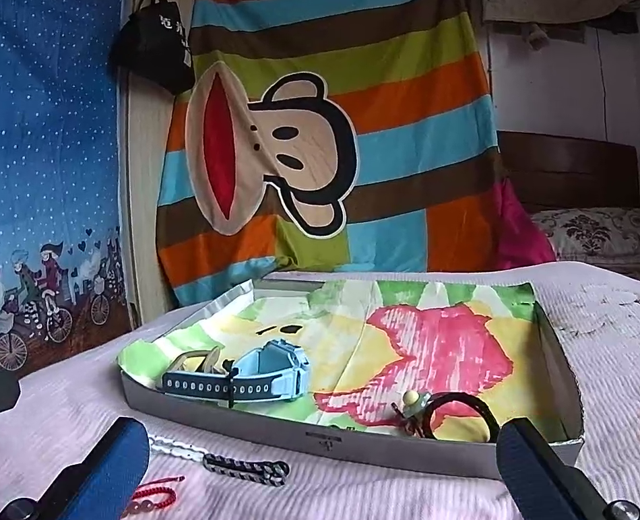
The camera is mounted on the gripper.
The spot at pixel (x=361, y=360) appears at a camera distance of 0.370 metres.
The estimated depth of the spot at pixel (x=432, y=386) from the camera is 0.320 metres.
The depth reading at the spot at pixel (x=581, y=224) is 1.087 metres.
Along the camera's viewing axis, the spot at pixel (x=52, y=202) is 0.916 metres out.
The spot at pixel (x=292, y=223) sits 1.415 metres from the camera.
